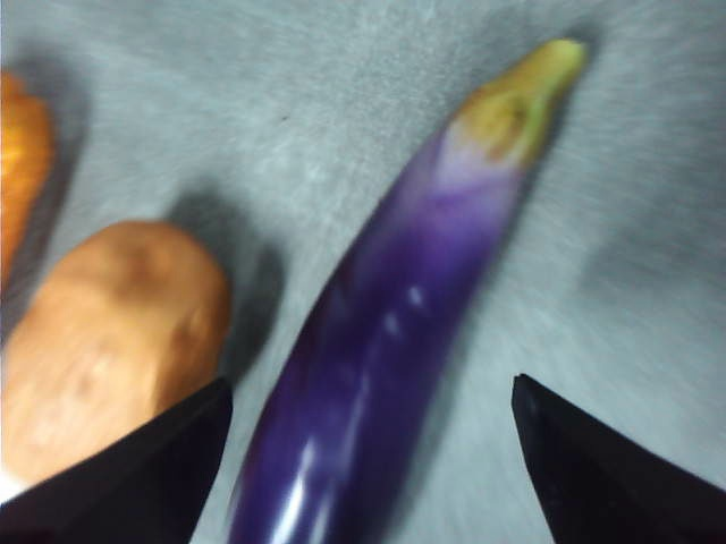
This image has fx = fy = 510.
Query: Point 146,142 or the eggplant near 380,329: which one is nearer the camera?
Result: Pretty sure it's the eggplant near 380,329.
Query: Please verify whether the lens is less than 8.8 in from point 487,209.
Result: Yes
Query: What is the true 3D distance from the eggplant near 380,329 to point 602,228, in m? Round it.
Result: Just about 0.07 m.
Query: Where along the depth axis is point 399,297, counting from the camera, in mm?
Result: 127 mm.
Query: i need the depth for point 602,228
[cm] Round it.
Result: It's about 15 cm away.
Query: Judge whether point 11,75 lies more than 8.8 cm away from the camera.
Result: Yes
